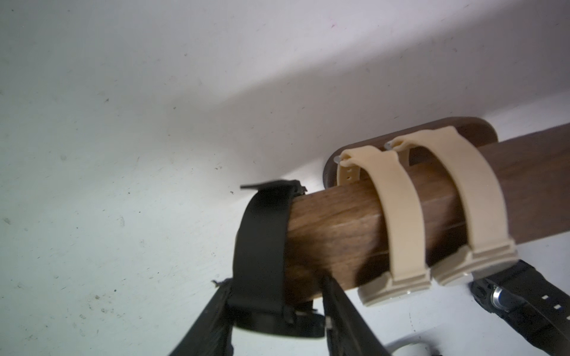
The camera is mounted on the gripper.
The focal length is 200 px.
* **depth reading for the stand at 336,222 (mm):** 79
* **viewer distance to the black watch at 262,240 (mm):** 80
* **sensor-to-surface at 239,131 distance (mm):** 153
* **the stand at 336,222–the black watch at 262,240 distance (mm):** 30
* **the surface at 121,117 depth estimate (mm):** 147
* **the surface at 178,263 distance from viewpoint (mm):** 180
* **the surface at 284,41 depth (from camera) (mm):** 139
